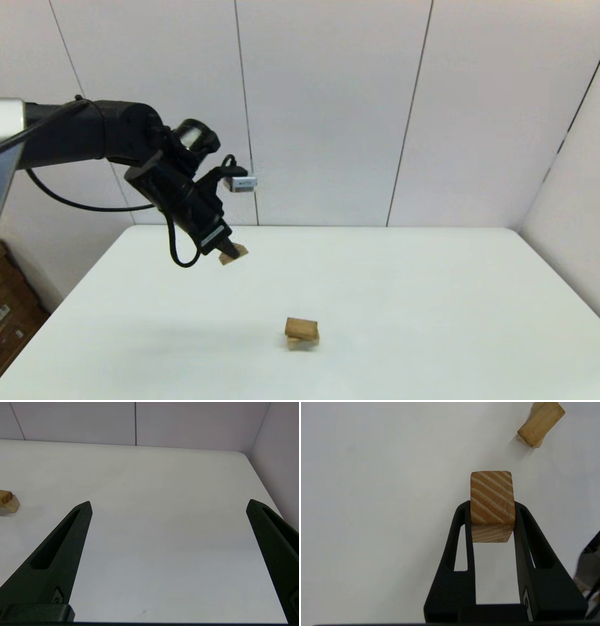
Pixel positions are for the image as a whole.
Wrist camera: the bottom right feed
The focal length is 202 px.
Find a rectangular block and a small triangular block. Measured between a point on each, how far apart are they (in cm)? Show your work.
Rectangular block: pixel (541, 423), depth ~ 27.3 cm
Small triangular block: pixel (491, 504), depth ~ 11.0 cm
Gap in the image plane ~ 14.4 cm
Depth gap = 27.3 - 11.0 = 16.3 cm
Distance = sqrt(gap in the image plane**2 + depth gap**2) = sqrt(14.4**2 + 16.3**2) = 21.7 cm
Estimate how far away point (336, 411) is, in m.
0.282
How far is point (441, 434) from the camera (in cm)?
30.0
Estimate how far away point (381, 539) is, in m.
0.337
